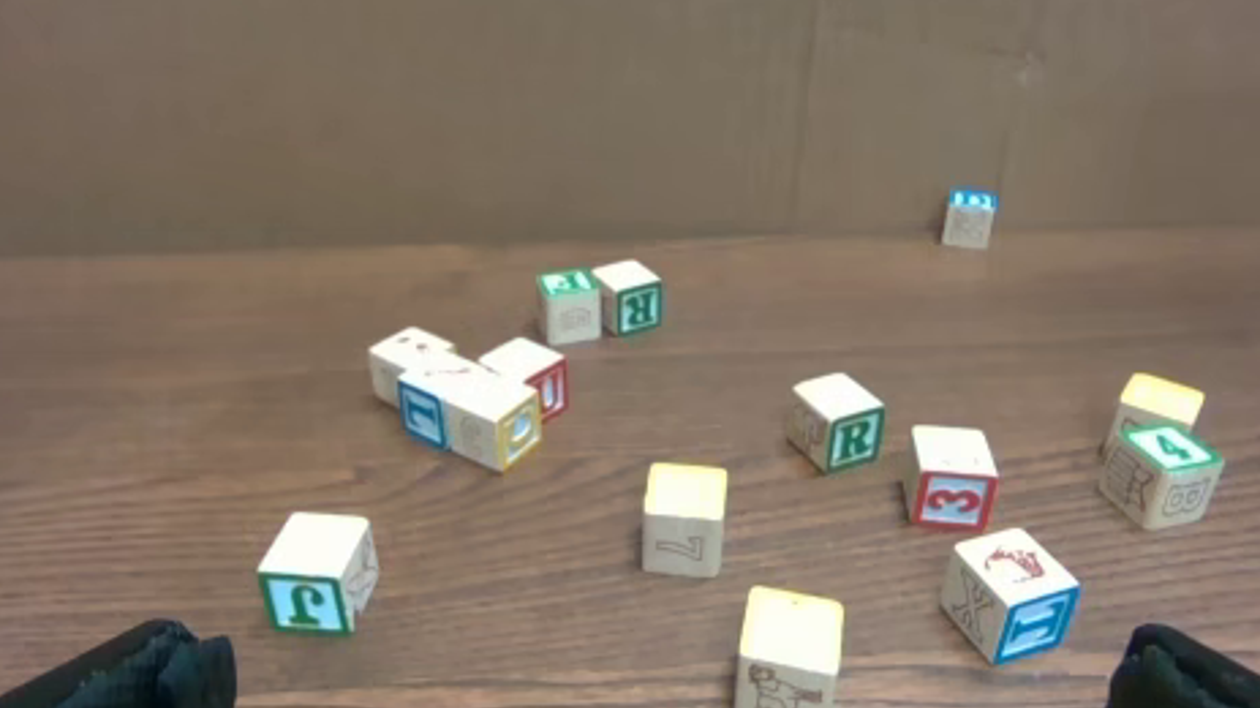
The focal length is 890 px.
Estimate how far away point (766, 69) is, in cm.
57.9
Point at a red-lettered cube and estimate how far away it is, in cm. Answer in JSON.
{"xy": [521, 360], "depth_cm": 41.9}
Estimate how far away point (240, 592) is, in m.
0.331
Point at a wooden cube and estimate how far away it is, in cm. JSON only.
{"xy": [322, 565], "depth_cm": 30.1}
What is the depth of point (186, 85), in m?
0.581
